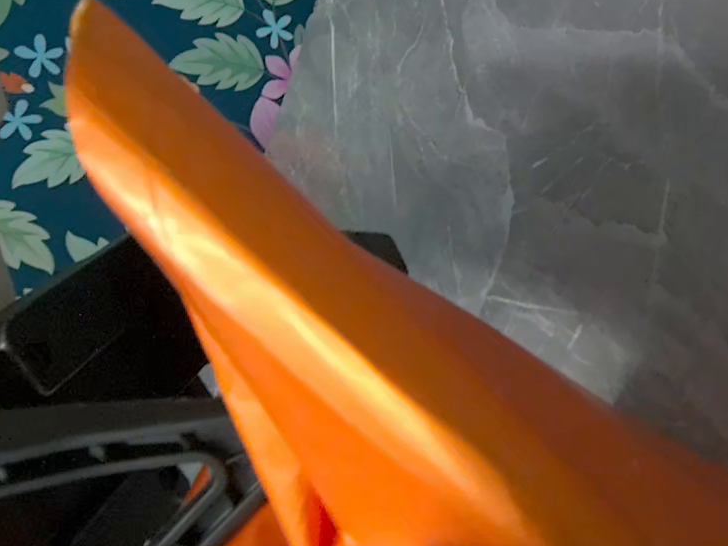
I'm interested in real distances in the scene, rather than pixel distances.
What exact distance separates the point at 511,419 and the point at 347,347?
2.2 cm

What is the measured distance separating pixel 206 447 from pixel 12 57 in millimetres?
592

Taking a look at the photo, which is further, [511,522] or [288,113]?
[288,113]

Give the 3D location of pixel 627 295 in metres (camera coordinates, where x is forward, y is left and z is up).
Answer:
(0.241, -0.099, -0.009)

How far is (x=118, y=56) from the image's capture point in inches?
4.41

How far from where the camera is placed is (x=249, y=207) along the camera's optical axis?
10.0cm

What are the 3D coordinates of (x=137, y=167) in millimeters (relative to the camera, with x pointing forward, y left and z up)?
(101, 27, 13)

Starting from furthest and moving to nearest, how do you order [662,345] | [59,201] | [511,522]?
[59,201] > [662,345] > [511,522]

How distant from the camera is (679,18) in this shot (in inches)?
9.60

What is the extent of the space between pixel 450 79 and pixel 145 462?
0.29m

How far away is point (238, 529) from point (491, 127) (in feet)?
0.80

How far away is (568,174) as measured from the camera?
0.29m

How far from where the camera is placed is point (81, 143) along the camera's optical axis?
10.6cm

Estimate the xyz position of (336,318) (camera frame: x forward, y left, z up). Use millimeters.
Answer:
(92, 2, -5)

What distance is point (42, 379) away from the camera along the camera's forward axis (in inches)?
8.17

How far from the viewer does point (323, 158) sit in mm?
537

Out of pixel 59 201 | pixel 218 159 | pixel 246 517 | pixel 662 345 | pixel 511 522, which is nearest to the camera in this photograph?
pixel 511 522

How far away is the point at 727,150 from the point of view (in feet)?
0.69

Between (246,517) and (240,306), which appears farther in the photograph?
(246,517)

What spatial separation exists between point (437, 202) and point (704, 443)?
0.696 feet

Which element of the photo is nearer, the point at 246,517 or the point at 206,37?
the point at 246,517

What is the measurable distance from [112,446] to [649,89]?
0.21m

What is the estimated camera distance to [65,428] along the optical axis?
157 millimetres
